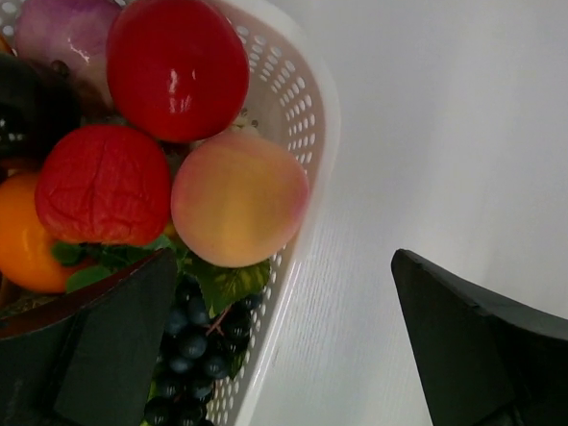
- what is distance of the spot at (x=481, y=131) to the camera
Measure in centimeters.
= 32.0
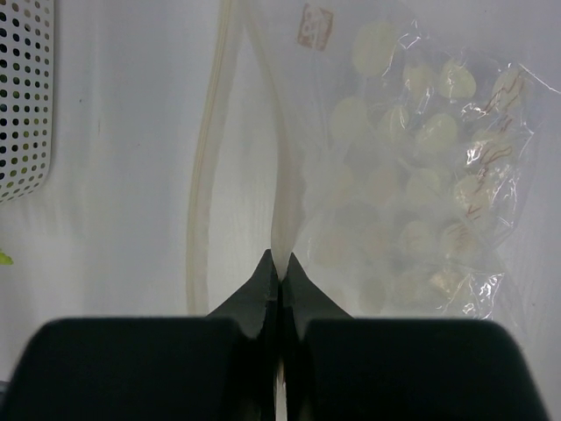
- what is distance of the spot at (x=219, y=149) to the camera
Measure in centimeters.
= 32.0
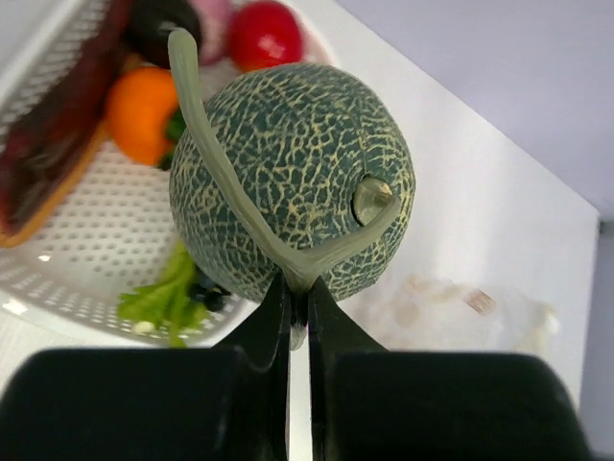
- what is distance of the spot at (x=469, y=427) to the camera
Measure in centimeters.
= 2.9
